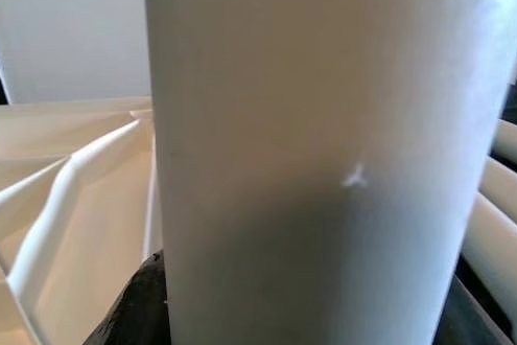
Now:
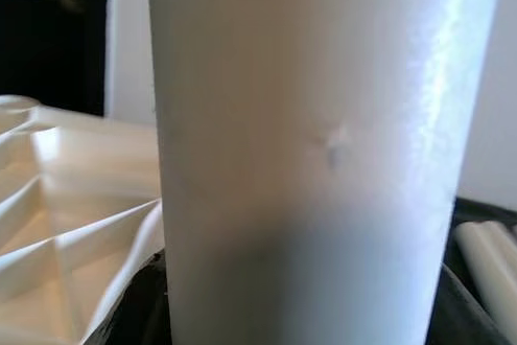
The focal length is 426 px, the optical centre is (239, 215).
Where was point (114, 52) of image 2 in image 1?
out of view
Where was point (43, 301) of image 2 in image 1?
out of view
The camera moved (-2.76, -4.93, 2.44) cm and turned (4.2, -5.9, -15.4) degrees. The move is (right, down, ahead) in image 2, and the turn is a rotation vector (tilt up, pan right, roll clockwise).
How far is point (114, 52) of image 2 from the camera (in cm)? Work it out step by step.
Same point in image 1: out of view, so can't triangulate
Estimated depth ≈ 59.4 cm
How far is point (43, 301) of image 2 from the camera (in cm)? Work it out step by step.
Same point in image 1: out of view, so can't triangulate
Estimated depth ≈ 27.5 cm
